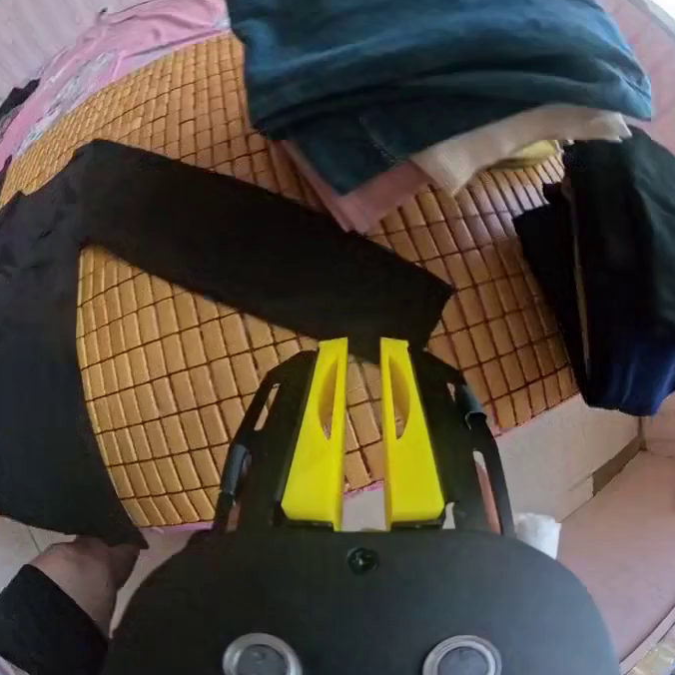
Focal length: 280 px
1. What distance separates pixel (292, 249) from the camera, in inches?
10.0
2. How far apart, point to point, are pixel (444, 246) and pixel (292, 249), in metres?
0.150
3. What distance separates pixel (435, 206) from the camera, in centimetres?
26.6
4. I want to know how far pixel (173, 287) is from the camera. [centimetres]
25.5
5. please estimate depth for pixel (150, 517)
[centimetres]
22.3
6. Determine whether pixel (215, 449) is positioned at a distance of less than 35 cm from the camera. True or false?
True
